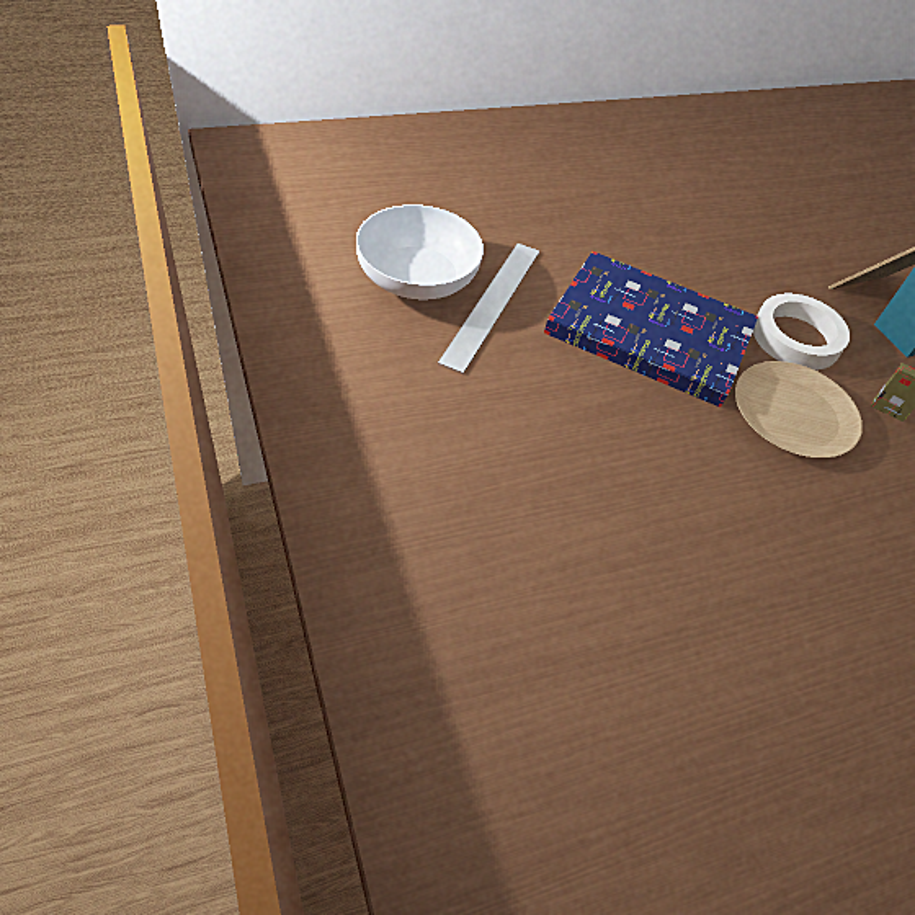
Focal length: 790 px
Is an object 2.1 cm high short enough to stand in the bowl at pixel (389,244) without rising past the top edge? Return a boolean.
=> true
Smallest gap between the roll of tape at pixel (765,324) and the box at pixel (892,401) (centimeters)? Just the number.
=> 6.1
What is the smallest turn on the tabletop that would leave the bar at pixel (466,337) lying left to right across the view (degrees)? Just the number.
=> 66
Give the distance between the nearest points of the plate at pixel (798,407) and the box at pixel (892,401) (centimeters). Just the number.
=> 2.9
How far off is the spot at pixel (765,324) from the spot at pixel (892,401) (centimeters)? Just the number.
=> 15.9
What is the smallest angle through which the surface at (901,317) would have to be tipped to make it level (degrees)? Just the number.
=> 90
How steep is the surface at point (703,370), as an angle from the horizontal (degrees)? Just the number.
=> 0
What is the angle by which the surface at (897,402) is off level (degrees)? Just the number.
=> 90
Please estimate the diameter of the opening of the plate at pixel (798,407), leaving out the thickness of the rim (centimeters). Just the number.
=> 13.5
